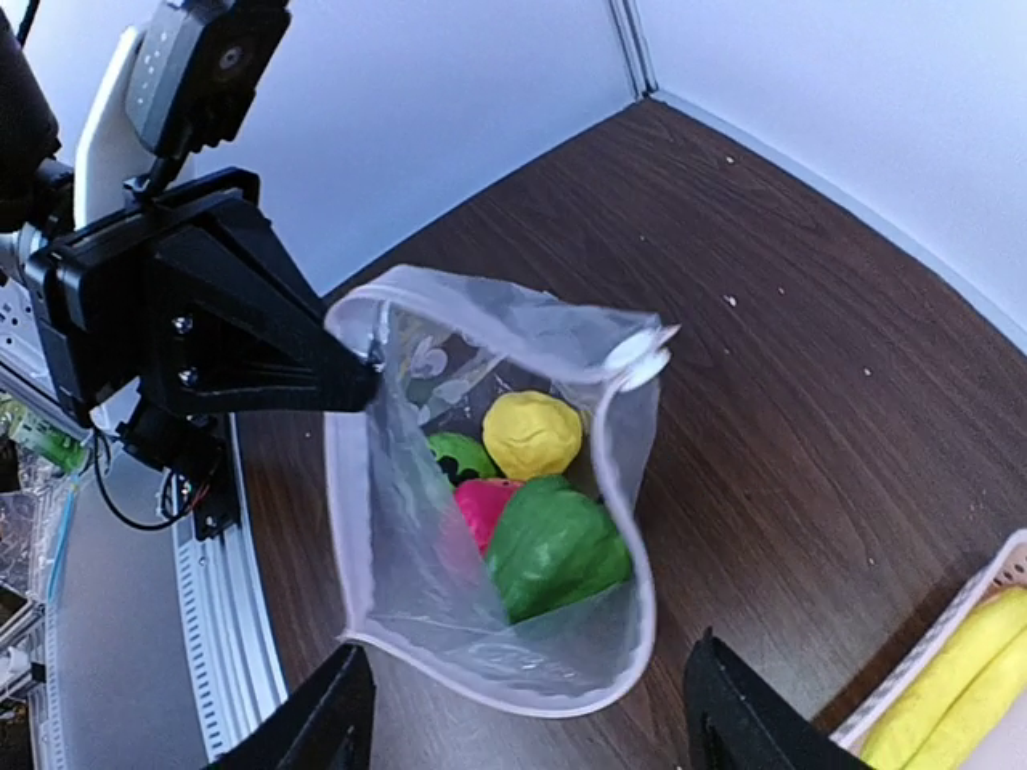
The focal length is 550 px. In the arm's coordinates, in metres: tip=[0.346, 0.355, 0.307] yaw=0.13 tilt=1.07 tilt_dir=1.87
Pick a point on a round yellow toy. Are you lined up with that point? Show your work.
Round yellow toy: at (533, 432)
Where the gripper would land if lowered straight down: (663, 704)
Gap right in the picture ≈ -0.062 m
Gap up in the picture ≈ 0.184 m
Picture right, in the arm's axes = (cos(yaw), sin(yaw)) = (cos(0.13), sin(0.13)) = (0.992, 0.130)
Picture up, in the arm's axes = (-sin(yaw), cos(yaw)) = (-0.130, 0.992)
Move = gap right · picture right + gap up · picture up = -0.062 · (0.992, 0.130) + 0.184 · (-0.130, 0.992) = (-0.085, 0.174) m
Target = tip + move = (0.346, 0.355) + (-0.085, 0.174) = (0.261, 0.529) m
Distance to move = √((-0.085)² + 0.174²) = 0.194 m
Lined up (within 0.02 m)? 0.194 ≥ 0.02, so no
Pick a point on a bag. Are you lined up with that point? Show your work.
Bag: at (408, 528)
Where the gripper would land if lowered straight down: (663, 704)
Gap right in the picture ≈ -0.064 m
Gap up in the picture ≈ 0.059 m
Picture right, in the arm's axes = (cos(yaw), sin(yaw)) = (cos(0.13), sin(0.13)) = (0.992, 0.130)
Picture up, in the arm's axes = (-sin(yaw), cos(yaw)) = (-0.130, 0.992)
Move = gap right · picture right + gap up · picture up = -0.064 · (0.992, 0.130) + 0.059 · (-0.130, 0.992) = (-0.071, 0.050) m
Target = tip + move = (0.346, 0.355) + (-0.071, 0.050) = (0.275, 0.405) m
Distance to move = √((-0.071)² + 0.050²) = 0.087 m
Lined up (within 0.02 m)? 0.087 ≥ 0.02, so no
